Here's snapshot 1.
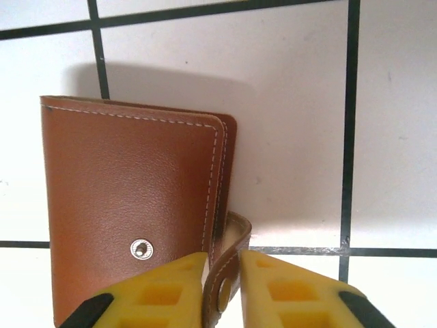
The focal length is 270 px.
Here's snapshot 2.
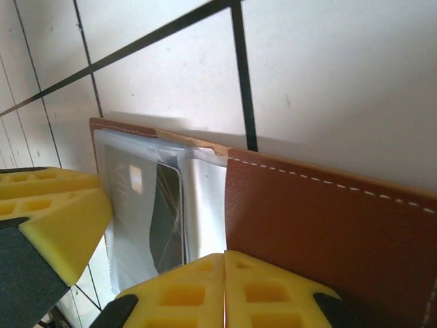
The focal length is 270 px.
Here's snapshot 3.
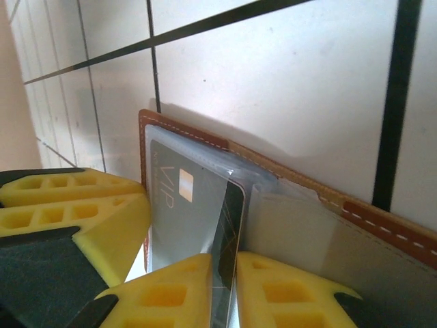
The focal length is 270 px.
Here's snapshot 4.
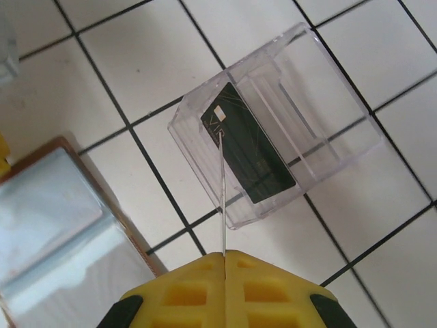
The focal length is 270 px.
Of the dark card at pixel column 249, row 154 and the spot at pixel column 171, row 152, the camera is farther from the spot at pixel column 171, row 152.
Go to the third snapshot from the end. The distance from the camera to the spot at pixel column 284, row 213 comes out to 7 centimeters.
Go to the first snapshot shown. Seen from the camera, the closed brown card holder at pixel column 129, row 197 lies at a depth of 10 centimeters.
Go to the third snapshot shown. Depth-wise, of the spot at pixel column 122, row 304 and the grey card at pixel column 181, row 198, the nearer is the spot at pixel column 122, row 304.
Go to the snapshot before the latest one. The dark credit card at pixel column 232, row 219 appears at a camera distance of 9 centimeters.
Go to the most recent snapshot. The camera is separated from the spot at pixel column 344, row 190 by 24 centimeters.
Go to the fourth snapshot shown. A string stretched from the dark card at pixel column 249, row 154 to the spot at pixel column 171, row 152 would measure 7 centimeters.
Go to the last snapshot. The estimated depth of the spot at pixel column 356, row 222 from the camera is 24 centimeters.
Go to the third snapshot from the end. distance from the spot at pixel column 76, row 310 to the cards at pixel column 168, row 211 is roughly 32 centimeters
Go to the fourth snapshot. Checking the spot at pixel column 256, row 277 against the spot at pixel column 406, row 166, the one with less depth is the spot at pixel column 256, row 277.
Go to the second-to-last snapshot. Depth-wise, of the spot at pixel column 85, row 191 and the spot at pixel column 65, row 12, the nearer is the spot at pixel column 85, row 191.
